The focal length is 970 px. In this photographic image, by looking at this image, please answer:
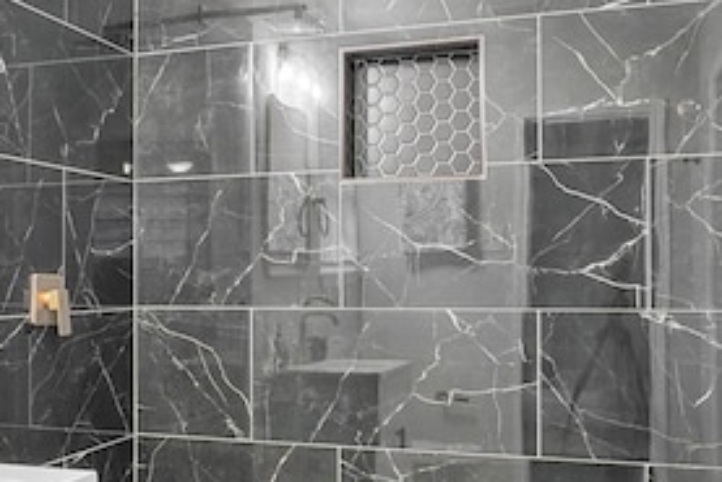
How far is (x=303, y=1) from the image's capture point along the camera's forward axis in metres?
2.87

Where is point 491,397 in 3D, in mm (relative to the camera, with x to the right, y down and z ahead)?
(347, 427, 2680)

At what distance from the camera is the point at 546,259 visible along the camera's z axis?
266cm

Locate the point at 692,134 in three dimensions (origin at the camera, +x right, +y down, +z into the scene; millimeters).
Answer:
(831, -268, 2596)

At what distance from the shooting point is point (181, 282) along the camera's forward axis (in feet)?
9.59

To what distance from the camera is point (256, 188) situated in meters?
2.87

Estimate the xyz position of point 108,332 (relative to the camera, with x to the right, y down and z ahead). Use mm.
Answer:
(-746, 269, 2788)

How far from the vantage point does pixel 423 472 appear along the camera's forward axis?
8.93ft

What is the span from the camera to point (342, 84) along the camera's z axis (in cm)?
282

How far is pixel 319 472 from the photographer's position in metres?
2.79

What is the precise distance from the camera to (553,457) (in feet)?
8.67

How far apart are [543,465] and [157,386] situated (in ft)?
3.79

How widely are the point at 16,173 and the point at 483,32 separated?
1.30 metres

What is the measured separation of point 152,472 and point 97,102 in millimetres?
1135

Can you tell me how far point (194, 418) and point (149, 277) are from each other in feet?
1.49

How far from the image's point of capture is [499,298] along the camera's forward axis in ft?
8.80

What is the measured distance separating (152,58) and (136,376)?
38.9 inches

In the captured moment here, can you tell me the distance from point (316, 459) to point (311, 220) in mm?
696
